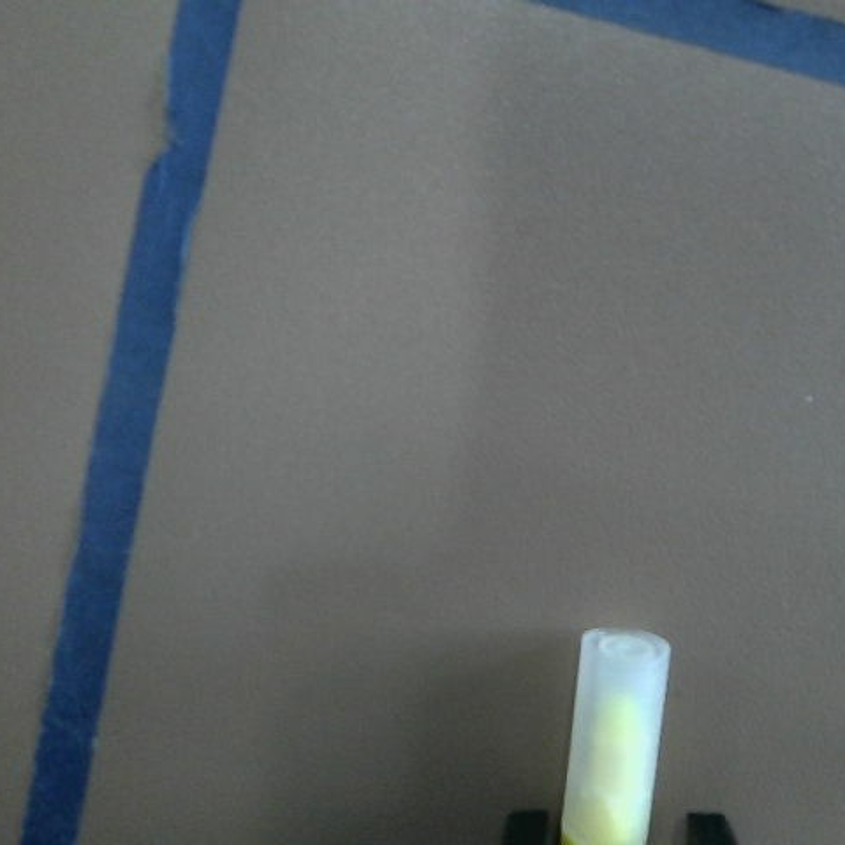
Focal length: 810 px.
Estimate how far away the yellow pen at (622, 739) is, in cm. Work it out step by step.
Real size ≈ 1.6 cm
Opposite edges: (571, 734), (659, 744)
Size in pixels = √((659 - 571)² + (744 - 734)²) = 89 px
Distance = focal length · real size / size in pixels = 810 · 1.6 / 89 = 14.6 cm
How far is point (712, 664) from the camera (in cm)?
15.2
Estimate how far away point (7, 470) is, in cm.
14.2
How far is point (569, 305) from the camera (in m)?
0.14
